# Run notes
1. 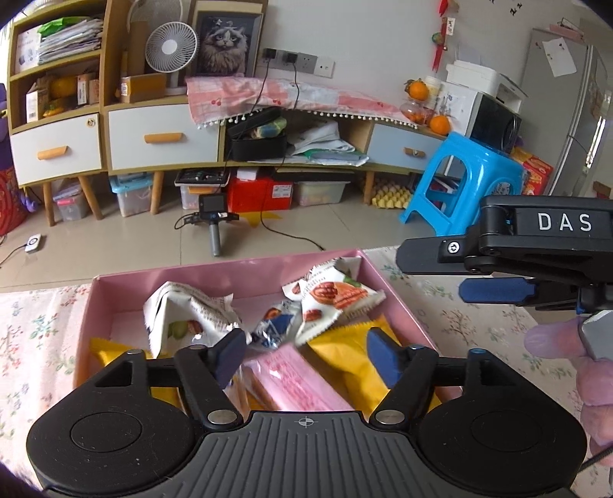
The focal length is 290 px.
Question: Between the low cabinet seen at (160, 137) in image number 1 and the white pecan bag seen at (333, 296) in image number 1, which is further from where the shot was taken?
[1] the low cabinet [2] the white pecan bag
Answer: [1]

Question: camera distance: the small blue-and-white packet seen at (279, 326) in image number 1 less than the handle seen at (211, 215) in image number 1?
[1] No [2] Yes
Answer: [2]

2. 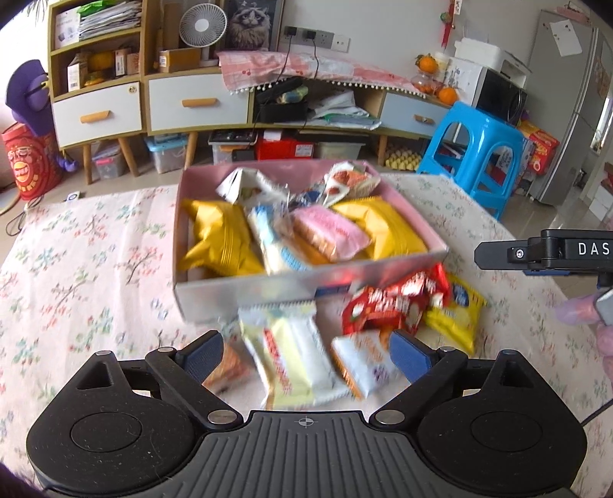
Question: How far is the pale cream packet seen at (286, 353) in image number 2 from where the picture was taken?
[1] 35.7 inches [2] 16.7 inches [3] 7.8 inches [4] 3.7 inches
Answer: [3]

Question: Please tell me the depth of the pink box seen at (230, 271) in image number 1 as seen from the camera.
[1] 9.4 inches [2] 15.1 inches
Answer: [1]

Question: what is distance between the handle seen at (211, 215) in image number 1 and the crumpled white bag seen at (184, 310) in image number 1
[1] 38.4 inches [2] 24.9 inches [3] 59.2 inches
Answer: [2]

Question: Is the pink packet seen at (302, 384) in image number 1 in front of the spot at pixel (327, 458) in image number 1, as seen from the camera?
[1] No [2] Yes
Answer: [1]

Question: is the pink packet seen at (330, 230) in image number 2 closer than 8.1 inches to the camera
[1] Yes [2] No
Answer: [2]

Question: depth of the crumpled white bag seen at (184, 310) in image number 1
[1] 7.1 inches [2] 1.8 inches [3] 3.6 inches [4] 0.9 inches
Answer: [1]

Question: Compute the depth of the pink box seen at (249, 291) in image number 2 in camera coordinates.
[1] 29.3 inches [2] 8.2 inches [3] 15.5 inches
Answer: [2]

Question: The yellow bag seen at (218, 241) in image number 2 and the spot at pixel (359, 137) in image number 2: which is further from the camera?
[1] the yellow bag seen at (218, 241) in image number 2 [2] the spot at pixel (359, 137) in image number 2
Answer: [2]

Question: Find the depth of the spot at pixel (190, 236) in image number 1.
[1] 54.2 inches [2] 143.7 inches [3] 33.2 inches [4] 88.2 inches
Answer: [3]

